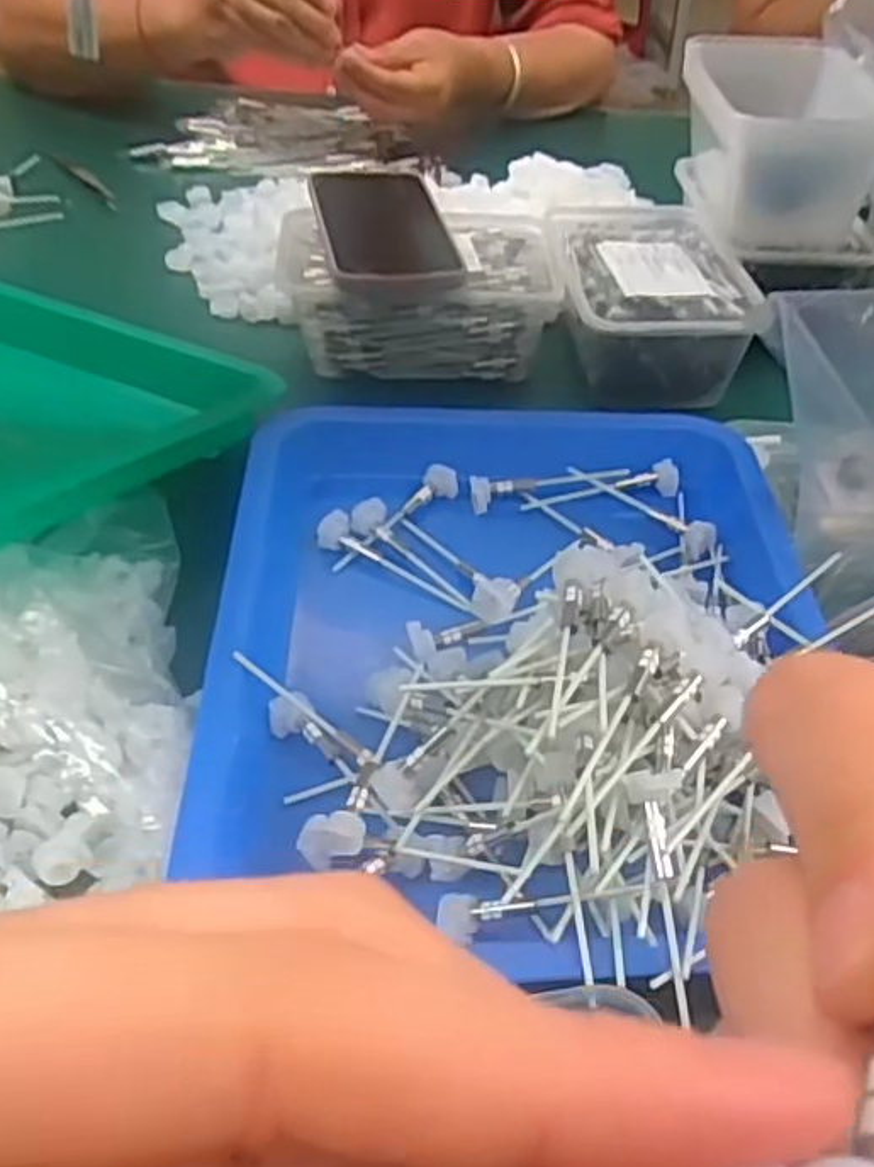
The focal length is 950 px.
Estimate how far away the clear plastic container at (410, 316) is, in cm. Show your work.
Edges: (279, 283), (562, 290)
Physical span ≈ 18.1 cm
Apparent span = √((562 - 279)² + (290 - 283)²) = 283 px
Depth = focal length · physical span / apparent span = 950 · 18.1 / 283 = 60.8 cm
